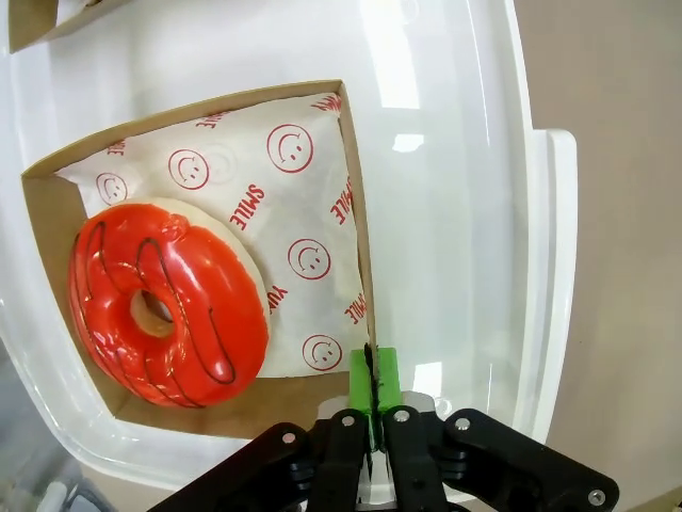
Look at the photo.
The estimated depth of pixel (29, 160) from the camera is 0.15 metres.
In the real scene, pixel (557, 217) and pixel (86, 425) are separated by 0.29 metres, point to point.
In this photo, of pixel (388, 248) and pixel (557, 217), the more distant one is pixel (388, 248).
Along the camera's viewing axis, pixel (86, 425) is 0.21 metres out.
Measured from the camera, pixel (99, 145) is 0.13 metres away.
